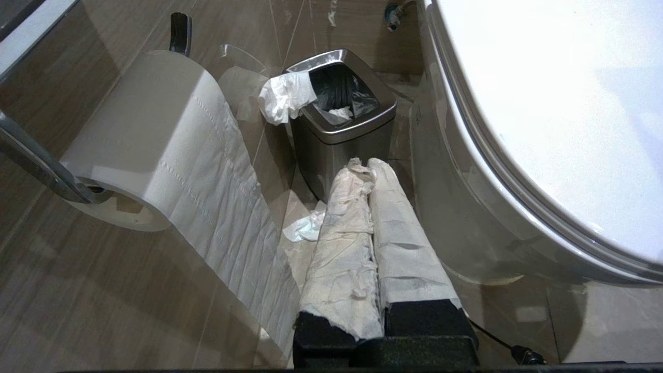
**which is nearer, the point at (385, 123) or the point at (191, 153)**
The point at (191, 153).

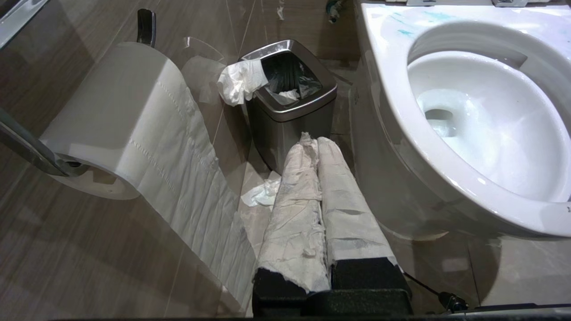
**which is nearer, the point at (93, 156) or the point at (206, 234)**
The point at (93, 156).

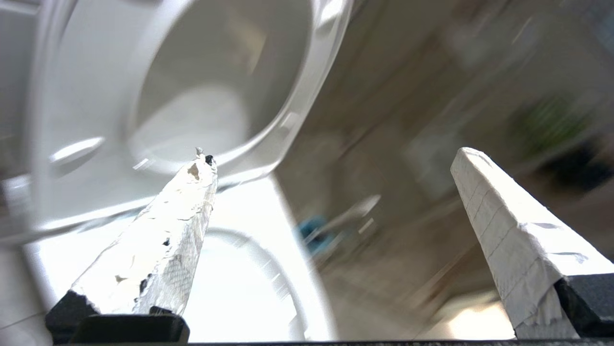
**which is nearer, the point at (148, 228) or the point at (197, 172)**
The point at (148, 228).

